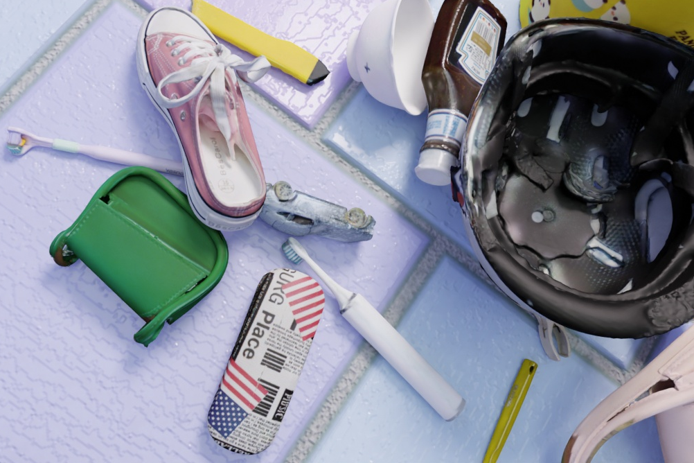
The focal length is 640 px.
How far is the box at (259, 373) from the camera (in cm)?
55.7
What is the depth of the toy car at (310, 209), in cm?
58.2
